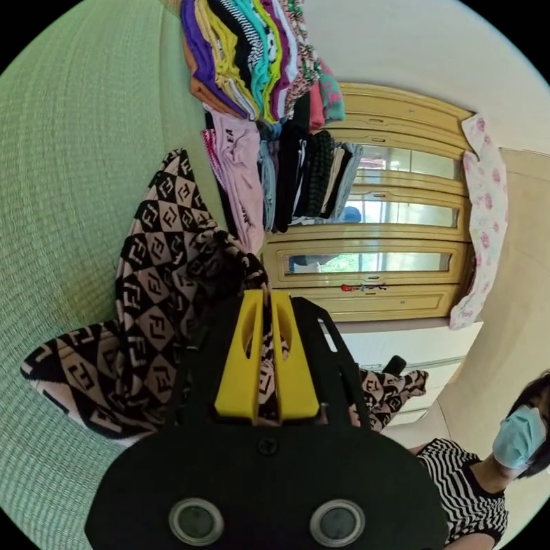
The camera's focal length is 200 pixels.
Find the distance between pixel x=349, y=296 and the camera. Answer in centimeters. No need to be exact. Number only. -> 169
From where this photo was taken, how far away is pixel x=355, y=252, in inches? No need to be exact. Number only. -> 59
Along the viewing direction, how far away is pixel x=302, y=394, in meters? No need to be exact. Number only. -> 0.06
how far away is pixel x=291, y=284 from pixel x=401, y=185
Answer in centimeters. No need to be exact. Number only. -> 119
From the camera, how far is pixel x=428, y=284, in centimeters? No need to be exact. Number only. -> 150
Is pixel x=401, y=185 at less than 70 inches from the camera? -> yes
